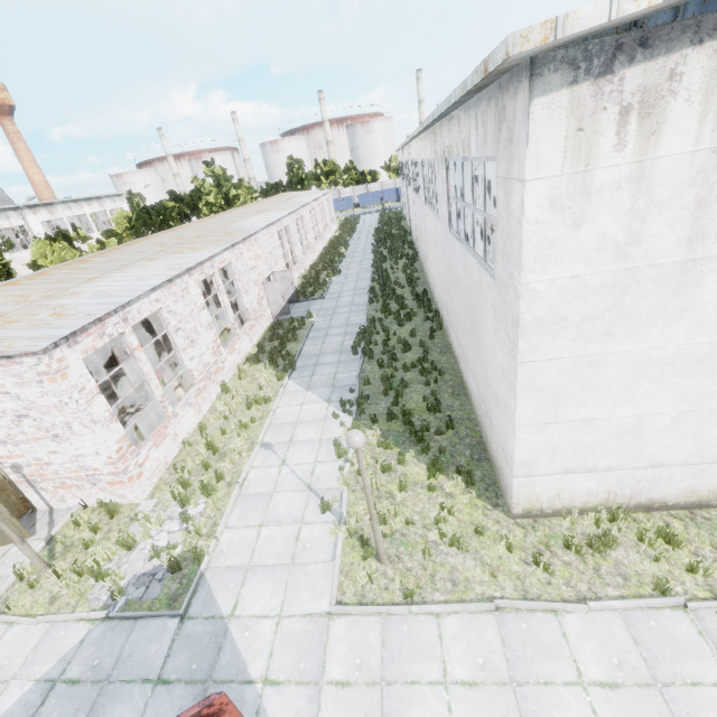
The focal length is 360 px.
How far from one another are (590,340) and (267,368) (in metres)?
12.4

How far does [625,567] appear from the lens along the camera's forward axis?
659 cm

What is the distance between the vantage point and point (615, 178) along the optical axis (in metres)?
4.60

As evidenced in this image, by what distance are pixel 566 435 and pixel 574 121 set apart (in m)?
5.00

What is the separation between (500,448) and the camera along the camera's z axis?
8055 mm

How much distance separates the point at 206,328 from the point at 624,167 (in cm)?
1390

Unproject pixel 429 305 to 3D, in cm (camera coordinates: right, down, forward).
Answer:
(382, -286, 1923)

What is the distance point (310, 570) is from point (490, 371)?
19.0 feet

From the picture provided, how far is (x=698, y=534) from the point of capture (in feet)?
22.5

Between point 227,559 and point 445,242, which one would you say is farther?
point 445,242

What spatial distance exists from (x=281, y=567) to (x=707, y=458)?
863cm

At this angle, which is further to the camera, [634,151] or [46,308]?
[46,308]

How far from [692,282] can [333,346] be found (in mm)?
13304

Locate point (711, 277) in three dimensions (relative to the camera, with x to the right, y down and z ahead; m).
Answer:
(5.03, -1.16, 5.10)

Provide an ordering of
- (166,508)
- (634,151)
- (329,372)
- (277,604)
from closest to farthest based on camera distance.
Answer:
(634,151) → (277,604) → (166,508) → (329,372)

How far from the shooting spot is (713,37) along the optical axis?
3.90 metres

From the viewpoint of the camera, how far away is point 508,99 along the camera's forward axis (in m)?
4.93

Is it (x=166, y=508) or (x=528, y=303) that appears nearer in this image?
(x=528, y=303)

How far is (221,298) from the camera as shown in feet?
53.8

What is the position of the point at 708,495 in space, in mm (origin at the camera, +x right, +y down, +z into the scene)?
(6927, 2716, 7094)

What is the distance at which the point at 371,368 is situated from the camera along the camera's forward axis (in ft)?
48.0

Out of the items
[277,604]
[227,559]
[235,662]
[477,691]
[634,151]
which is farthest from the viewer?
[227,559]

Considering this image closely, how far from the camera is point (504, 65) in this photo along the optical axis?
4125mm
